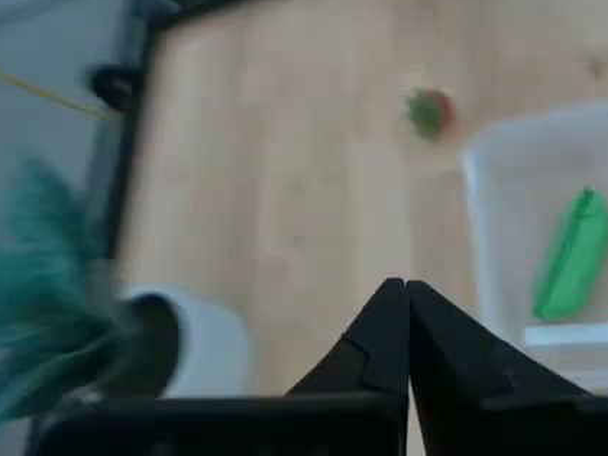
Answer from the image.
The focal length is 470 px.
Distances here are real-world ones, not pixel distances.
spatial distance the spot at pixel (443, 119) to the spot at pixel (174, 359) - 0.277 meters
depth at the spot at pixel (443, 119) - 0.378 meters
the spot at pixel (47, 135) to the spot at pixel (296, 323) dist - 2.434 meters
